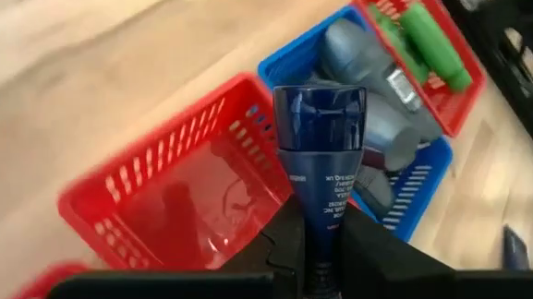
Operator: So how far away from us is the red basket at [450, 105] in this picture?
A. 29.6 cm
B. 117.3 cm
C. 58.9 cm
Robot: A. 29.6 cm
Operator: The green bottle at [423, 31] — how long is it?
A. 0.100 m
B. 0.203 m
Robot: A. 0.100 m
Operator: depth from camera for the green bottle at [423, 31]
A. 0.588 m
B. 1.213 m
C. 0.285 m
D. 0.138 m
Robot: C. 0.285 m
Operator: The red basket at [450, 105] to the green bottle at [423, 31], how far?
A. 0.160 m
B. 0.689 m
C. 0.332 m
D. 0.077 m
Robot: D. 0.077 m
